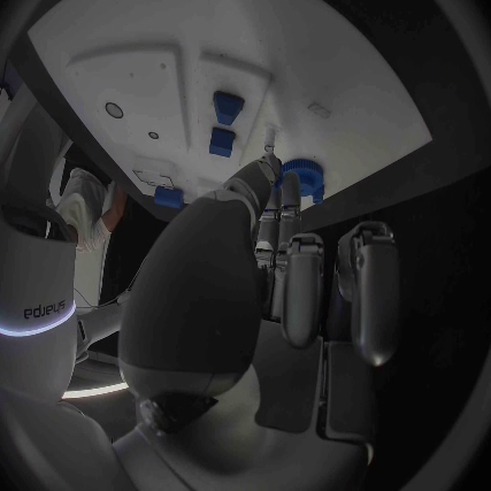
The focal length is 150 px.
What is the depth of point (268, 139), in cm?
13.4
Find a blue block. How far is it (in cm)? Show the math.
Pixel: (221, 139)
Edges: (210, 140), (233, 144)
Apparent size = √((233 − 210)² + (144 − 140)²) = 23 px
True size ≈ 2.1 cm
Distance = focal length × true size / apparent size = 150 × 2.1 / 23 = 13.7 cm
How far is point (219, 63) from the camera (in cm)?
7.9
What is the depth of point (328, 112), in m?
0.100
